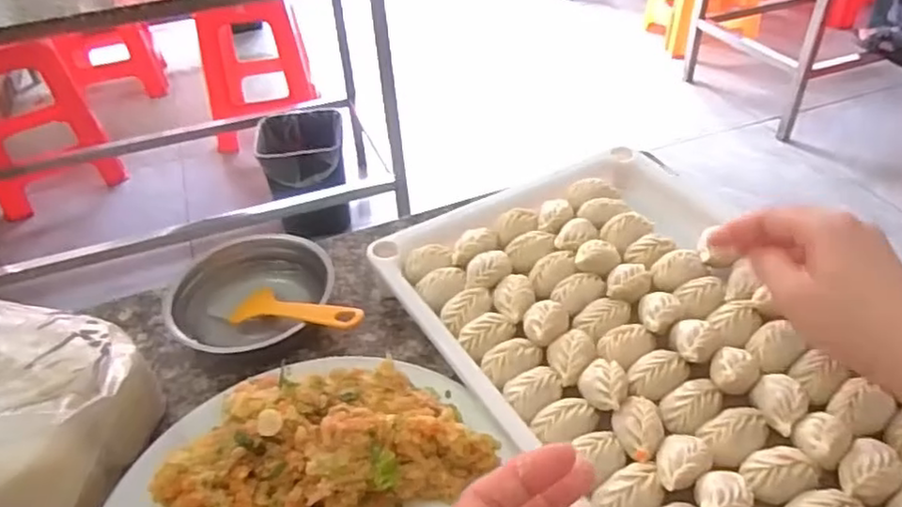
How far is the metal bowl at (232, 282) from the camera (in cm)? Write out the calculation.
Edges: (164, 322), (333, 265)
Physical size ≈ 13.6 cm
Size in the image = √((333 - 164)² + (322 - 265)²) = 178 px
Focal length ≈ 660 px
Distance = focal length × physical size / size in the image = 660 × 13.6 / 178 = 50.4 cm
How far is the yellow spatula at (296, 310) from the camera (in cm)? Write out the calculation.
Edges: (236, 307), (364, 313)
Physical size ≈ 9.2 cm
Size in the image = √((364 - 236)² + (313 - 307)²) = 128 px
Distance = focal length × physical size / size in the image = 660 × 9.2 / 128 = 47.4 cm
